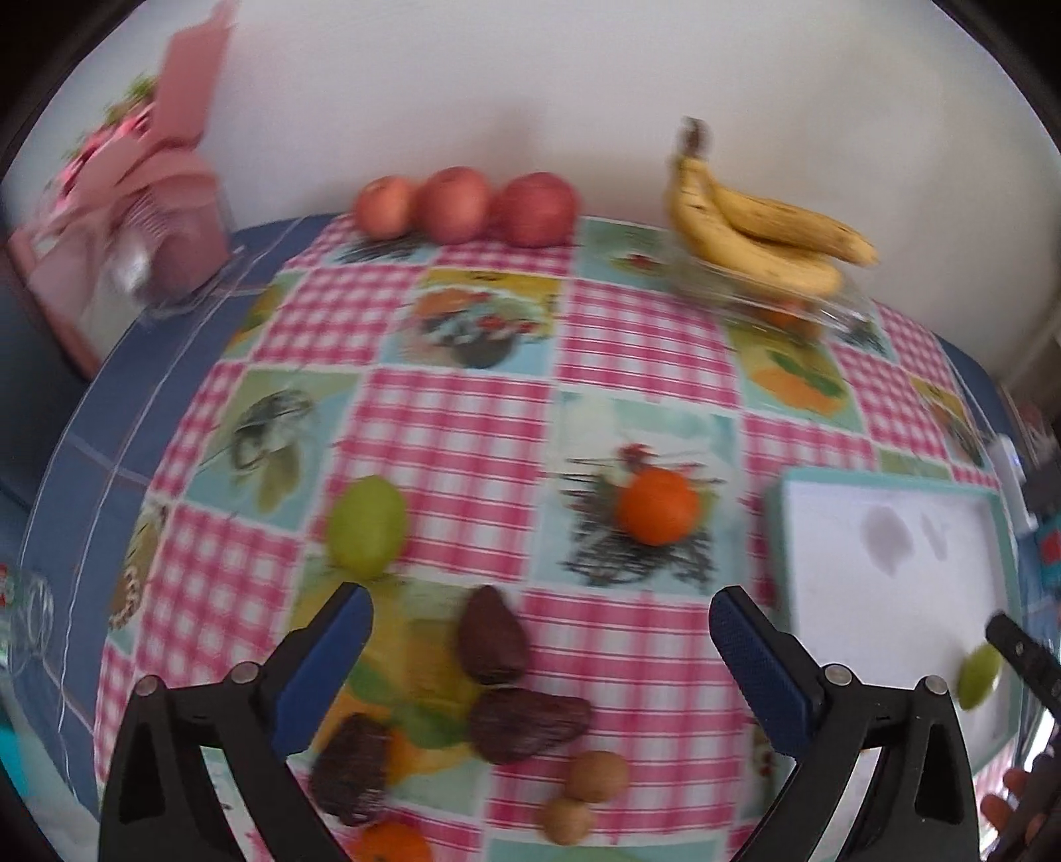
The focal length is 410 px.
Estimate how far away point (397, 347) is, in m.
0.265
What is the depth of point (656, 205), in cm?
35.5
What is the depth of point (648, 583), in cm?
19.6
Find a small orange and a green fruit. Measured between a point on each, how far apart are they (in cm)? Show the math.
Small orange: at (657, 510), depth ≈ 18.5 cm
Green fruit: at (366, 531), depth ≈ 17.1 cm
Offset in the image plane ≈ 13.4 cm
Depth offset = 18.5 - 17.1 = 1.4 cm
Straight-line distance = √(offset in the image plane² + depth offset²) = √(13.4² + 1.4²) = 13.5 cm
